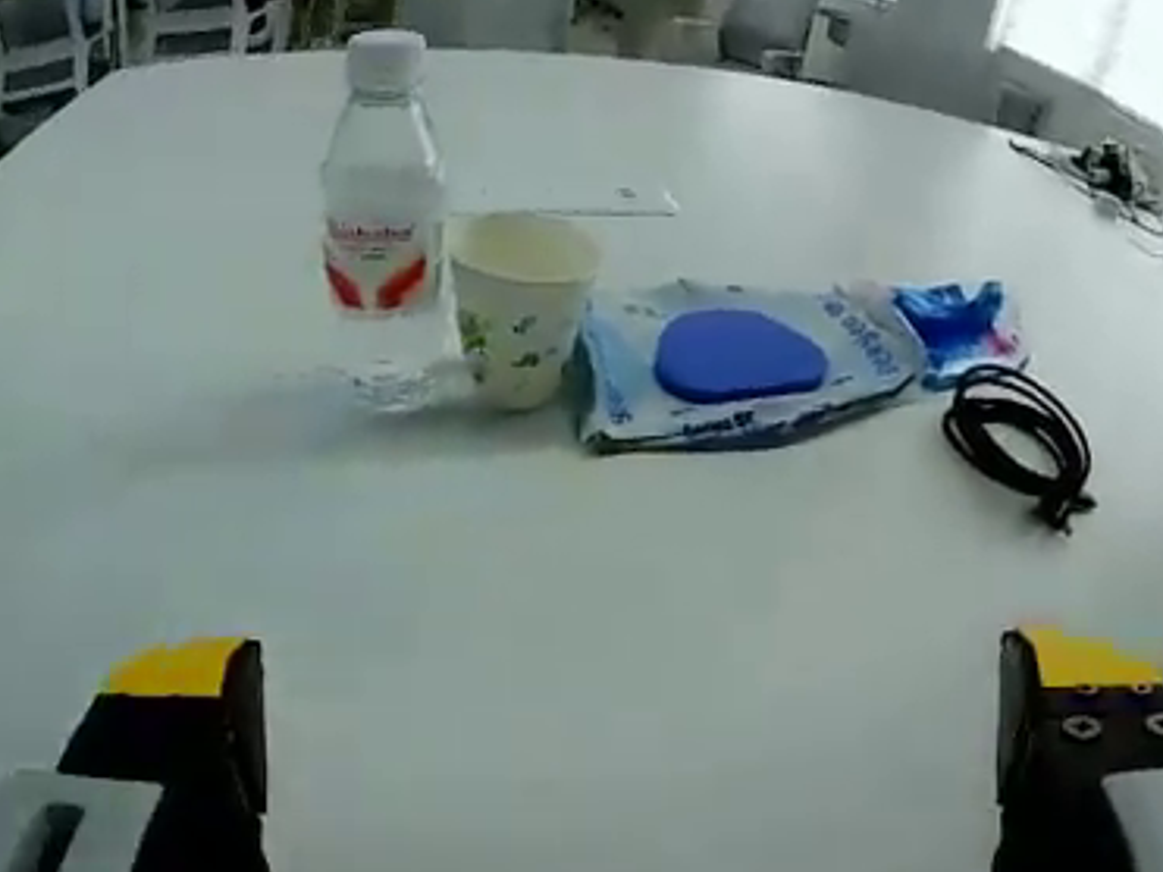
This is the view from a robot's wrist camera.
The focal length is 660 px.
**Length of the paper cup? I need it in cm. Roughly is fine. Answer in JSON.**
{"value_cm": 10}

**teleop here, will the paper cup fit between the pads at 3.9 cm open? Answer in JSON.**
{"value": false}

